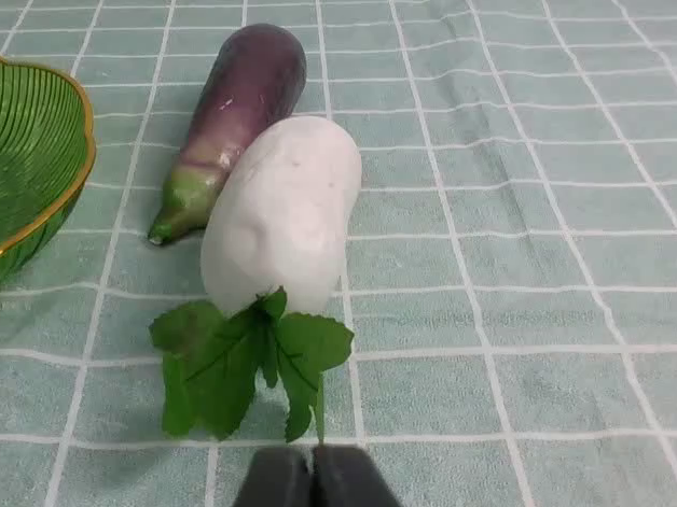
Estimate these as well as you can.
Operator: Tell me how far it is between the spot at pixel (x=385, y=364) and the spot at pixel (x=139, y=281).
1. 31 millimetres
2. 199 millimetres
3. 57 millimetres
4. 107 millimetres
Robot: 4. 107 millimetres
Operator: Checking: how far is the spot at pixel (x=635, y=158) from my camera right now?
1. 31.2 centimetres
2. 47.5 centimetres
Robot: 2. 47.5 centimetres
